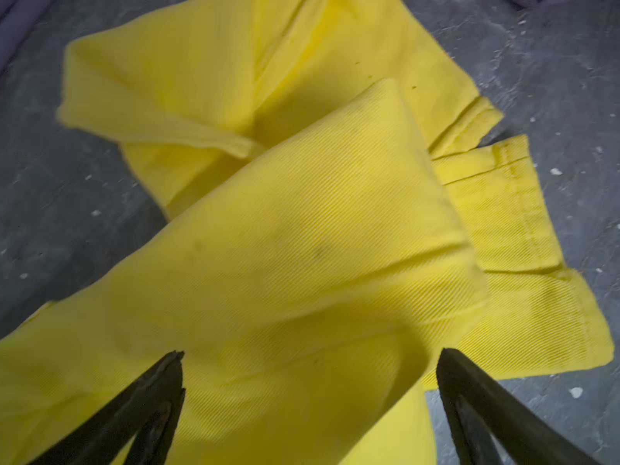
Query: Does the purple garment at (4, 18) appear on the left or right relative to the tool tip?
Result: left
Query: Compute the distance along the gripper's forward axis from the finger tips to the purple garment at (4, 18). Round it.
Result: 0.17m
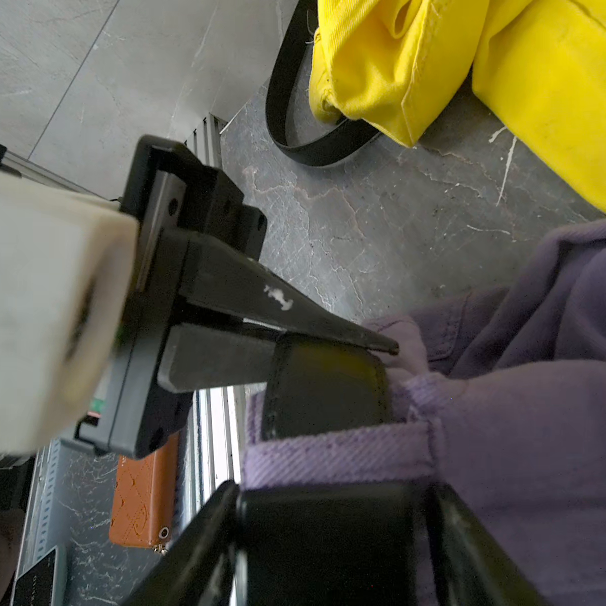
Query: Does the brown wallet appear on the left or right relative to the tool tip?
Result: left
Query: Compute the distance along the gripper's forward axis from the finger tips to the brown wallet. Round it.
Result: 0.16m
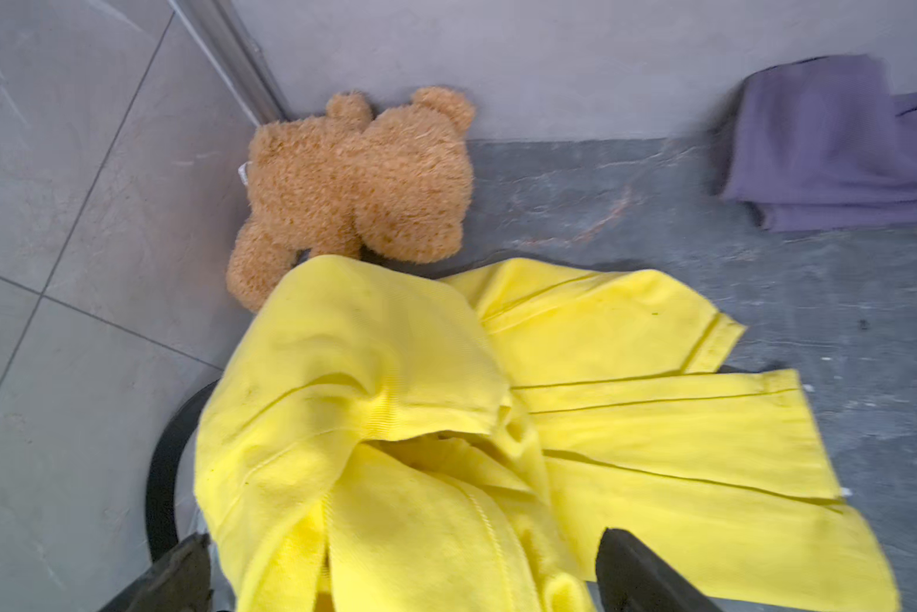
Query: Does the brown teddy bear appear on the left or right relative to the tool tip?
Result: left
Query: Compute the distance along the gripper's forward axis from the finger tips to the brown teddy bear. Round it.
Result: 0.30m
